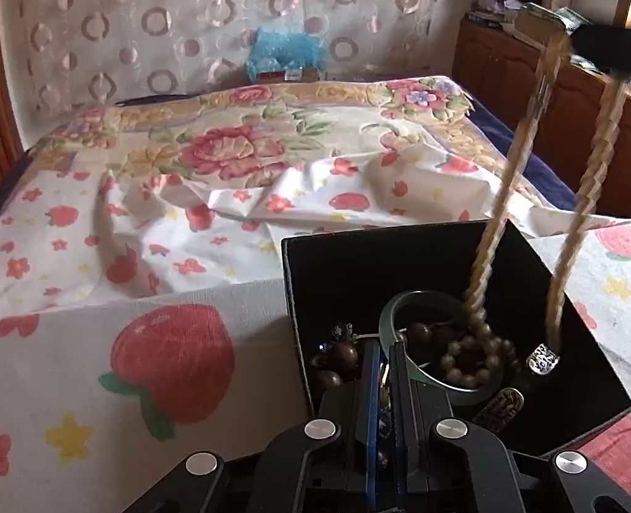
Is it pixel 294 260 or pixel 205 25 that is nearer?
pixel 294 260

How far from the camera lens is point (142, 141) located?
3.193 feet

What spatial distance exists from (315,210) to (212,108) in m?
0.629

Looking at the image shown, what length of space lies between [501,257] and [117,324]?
0.764 ft

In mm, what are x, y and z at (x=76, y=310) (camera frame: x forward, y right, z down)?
(219, -164, 35)

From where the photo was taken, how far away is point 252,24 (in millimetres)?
1620

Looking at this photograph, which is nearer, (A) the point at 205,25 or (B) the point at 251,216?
(B) the point at 251,216

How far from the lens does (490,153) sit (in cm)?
94.7

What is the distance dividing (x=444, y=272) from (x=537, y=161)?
0.962m

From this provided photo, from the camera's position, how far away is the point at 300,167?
0.835 m

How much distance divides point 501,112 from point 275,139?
50.61 inches

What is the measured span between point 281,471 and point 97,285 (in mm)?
622

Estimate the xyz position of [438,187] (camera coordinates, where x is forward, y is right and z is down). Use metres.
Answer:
(0.696, 0.233, -0.135)

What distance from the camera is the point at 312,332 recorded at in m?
0.198

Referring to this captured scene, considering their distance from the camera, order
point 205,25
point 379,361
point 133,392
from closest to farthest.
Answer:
1. point 379,361
2. point 133,392
3. point 205,25

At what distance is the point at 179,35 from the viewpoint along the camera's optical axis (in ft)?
5.050

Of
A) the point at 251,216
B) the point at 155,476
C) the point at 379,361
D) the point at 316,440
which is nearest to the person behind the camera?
the point at 316,440

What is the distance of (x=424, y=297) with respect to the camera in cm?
19.5

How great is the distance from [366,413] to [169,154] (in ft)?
3.199

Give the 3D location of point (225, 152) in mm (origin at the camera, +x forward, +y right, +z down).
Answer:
(925, -234, -260)

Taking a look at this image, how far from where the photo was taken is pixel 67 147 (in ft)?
2.904

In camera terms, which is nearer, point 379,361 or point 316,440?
point 316,440

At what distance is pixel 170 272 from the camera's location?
0.553 metres
